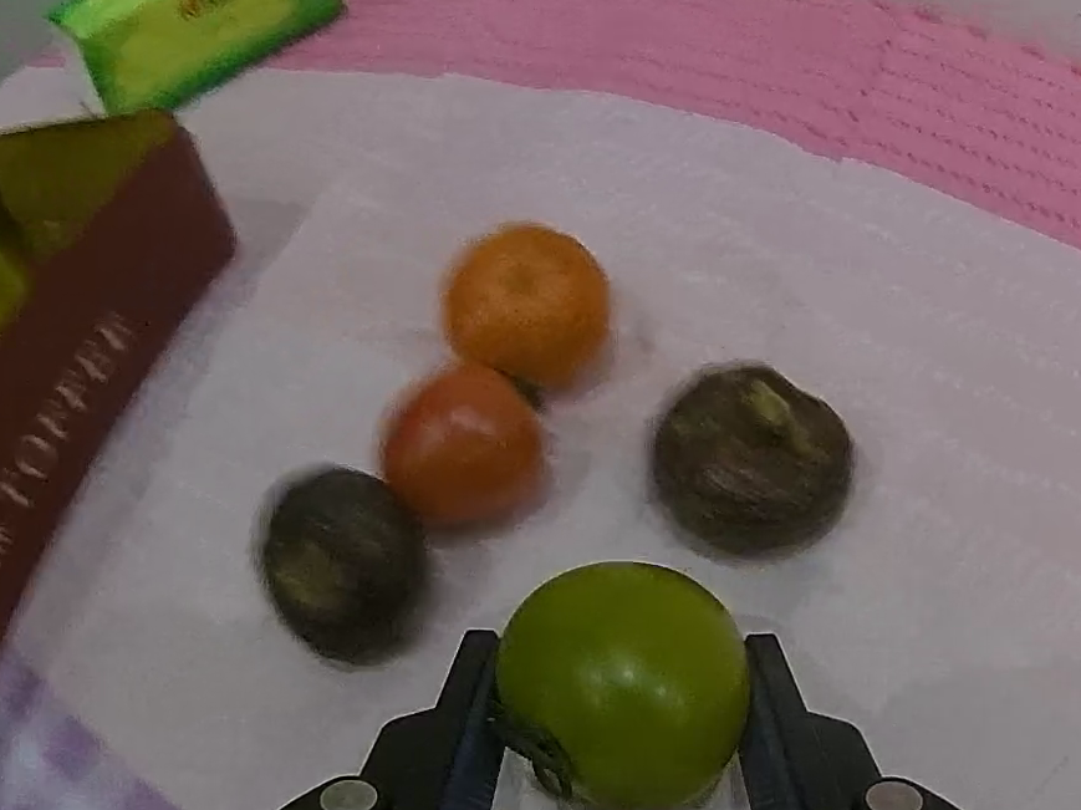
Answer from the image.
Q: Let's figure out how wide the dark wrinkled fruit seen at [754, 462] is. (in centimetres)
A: Around 3.9 cm, I'd say.
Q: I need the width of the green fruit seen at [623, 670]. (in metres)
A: I'd estimate 0.034 m.
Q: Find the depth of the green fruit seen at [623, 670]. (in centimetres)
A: Looks like 9.4 cm.
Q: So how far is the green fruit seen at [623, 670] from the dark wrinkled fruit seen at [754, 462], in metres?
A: Close to 0.059 m.
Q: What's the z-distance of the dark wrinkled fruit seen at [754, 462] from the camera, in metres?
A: Its depth is about 0.142 m.
